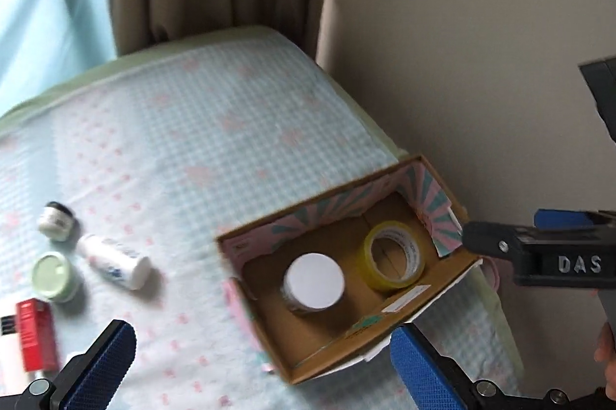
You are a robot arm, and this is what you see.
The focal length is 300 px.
Operator: To push the green-lidded jar at (52, 275) away from the yellow tape roll, should I put my hand on the right or left side of the green-lidded jar at (52, 275), as seen from the camera?
Robot: right
Operator: If a divider were set up midway between the green-lidded jar at (52, 275) and the yellow tape roll, which compartment would the yellow tape roll end up in, from the camera's view: right or left?
Robot: right
Operator: Of the two sideways gaps around the red box at (35, 340), is the gap to the left border the larger one?
Robot: no
Operator: If air were blown at the small black-capped jar at (55, 218) from the outside inward toward the photo's middle, which way would the small black-capped jar at (55, 218) be pushed, right or left?
Robot: right
Operator: Is the pixel column number of the red box at (35, 340) higher than that of the image's centre column?
Robot: no
Operator: If this photo were cropped to just its left half, would most of the white bottle at (115, 261) survive the crop?
Robot: yes
